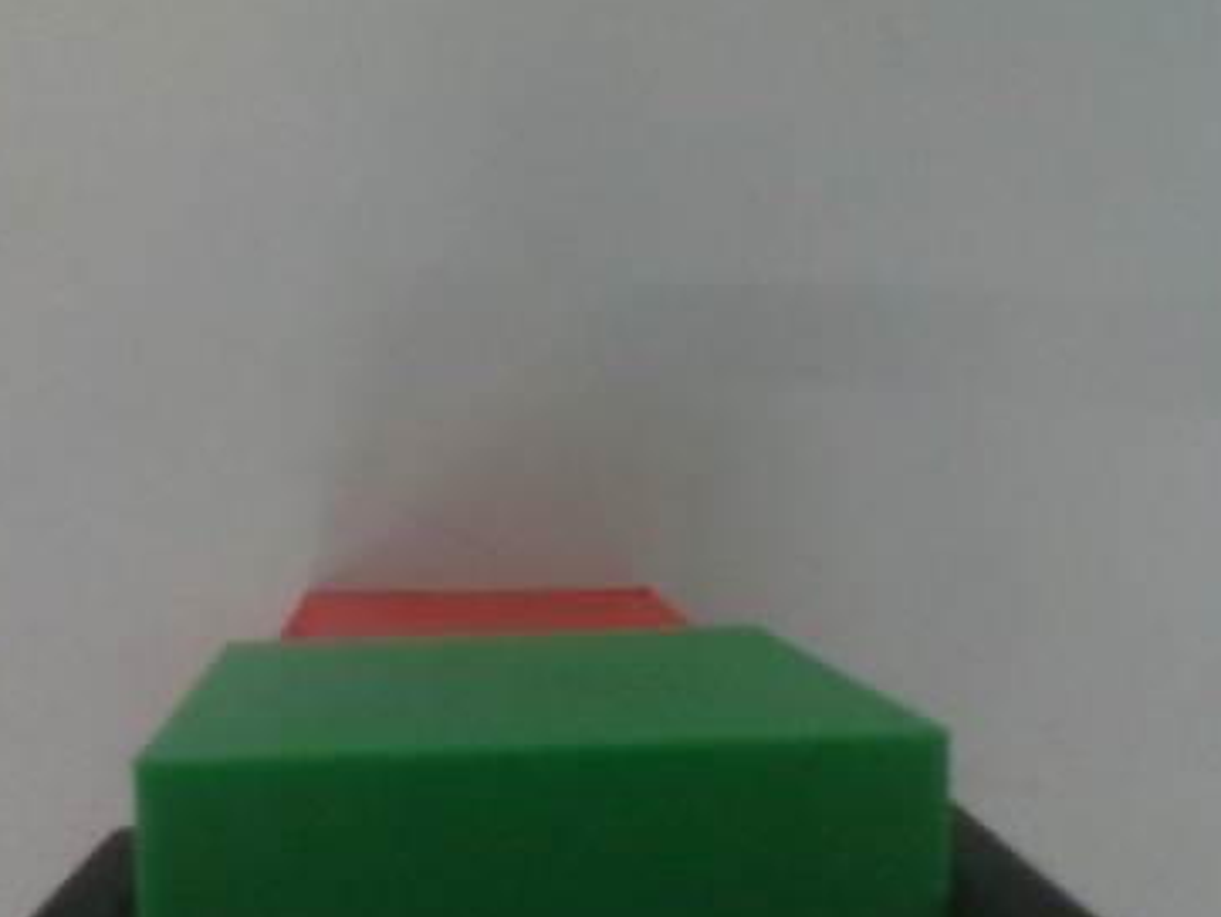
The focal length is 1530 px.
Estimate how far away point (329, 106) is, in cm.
20.9
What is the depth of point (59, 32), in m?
0.204
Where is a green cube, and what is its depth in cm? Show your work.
Pixel: (546, 861)
Edge pixels: (140, 889), (945, 889)
Apparent size = 945 − 140 = 805 px
Real size ≈ 5.2 cm
Distance = focal length × real size / apparent size = 1530 × 5.2 / 805 = 9.9 cm
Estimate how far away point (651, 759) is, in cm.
9.5
